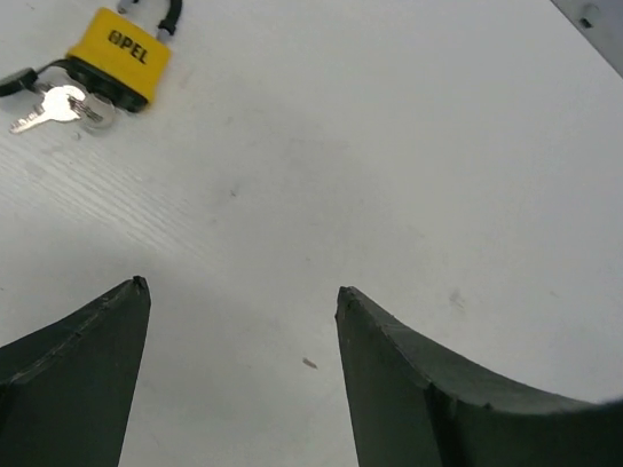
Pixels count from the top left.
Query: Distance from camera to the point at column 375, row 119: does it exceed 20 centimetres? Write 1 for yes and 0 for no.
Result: 1
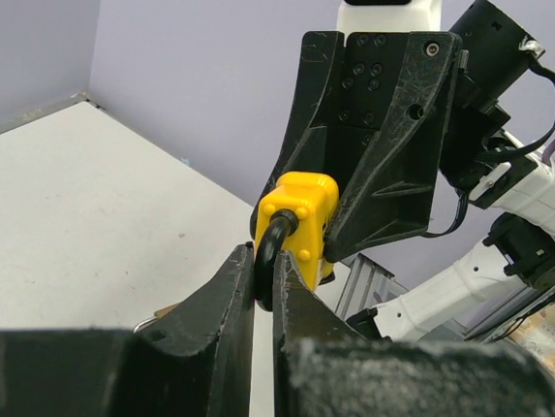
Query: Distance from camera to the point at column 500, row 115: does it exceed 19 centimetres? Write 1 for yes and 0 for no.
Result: 1
